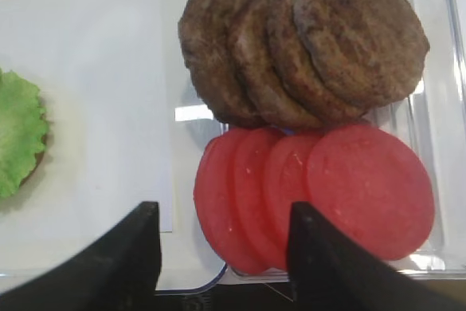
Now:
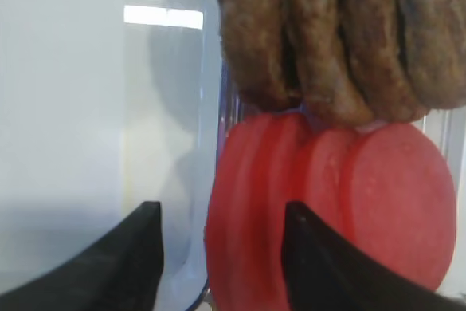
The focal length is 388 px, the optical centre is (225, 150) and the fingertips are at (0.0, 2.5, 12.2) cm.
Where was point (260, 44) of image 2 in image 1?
[213, 84]
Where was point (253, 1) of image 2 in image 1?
[202, 63]
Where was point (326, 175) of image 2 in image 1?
[290, 166]
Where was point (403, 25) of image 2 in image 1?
[310, 57]
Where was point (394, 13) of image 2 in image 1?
[302, 51]
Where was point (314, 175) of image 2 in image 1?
[276, 166]
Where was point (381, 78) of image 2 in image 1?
[304, 92]
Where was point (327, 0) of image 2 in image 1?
[254, 53]
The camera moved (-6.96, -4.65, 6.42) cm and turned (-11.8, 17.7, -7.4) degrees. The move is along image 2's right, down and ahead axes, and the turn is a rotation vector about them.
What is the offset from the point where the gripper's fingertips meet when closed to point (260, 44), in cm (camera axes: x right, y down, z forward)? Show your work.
In image 1: (213, 84)
Lens distortion: small
Without the rotation = (213, 84) rotated by (11.8, -17.7, 7.4) degrees = (99, -19)
Shift in x = 99 - 260 = -161 px
Pixels from centre = 99 - 225 = -126 px
Depth = (focal length * move right - pixels from centre * move ahead) / shift = (388 * (-6.96) - (-126) * 6.42) / (-161) = (-2700.48 - (-808.92)) / (-161) = -1891.56 / (-161) = 11.7 cm
Right of the camera = (x - centre x) * depth / focal length = (260 - 225) * 11.7 / 388 = 1.1 cm
Down from the camera = (y - centre y) * depth / focal length = (44 - 150) * 11.7 / 388 = -3.2 cm
From the fingertips = (right, down, depth) - fingertips = (1.1, -3.2, 11.7) - (0.0, 2.5, 12.2) = (1.1, -5.7, -0.5) cm
Between the fingers? no
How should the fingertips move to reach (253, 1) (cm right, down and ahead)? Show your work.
In image 1: (202, 63)
Lens distortion: small
Without the rotation = (202, 63) rotated by (11.8, -17.7, 7.4) degrees = (88, -47)
Shift in x = 88 - 253 = -165 px
Pixels from centre = 88 - 225 = -137 px
Depth = (focal length * move right - pixels from centre * move ahead) / shift = (388 * (-6.96) - (-137) * 6.42) / (-165) = (-2700.48 - (-879.54)) / (-165) = -1820.94 / (-165) = 11.0 cm
Right of the camera = (x - centre x) * depth / focal length = (253 - 225) * 11.0 / 388 = 0.8 cm
Down from the camera = (y - centre y) * depth / focal length = (1 - 150) * 11.0 / 388 = -4.2 cm
From the fingertips = (right, down, depth) - fingertips = (0.8, -4.2, 11.0) - (0.0, 2.5, 12.2) = (0.8, -6.7, -1.2) cm
Between the fingers? no
